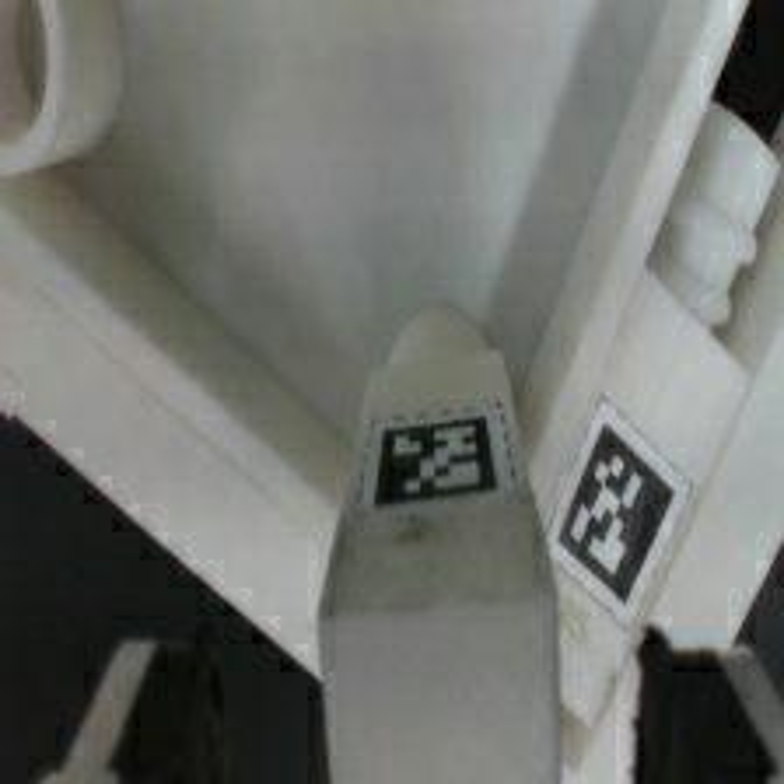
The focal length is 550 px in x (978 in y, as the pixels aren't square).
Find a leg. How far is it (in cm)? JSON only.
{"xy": [439, 596], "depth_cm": 7.0}
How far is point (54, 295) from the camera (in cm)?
13.3
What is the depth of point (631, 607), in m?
0.14
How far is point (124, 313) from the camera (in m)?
0.13
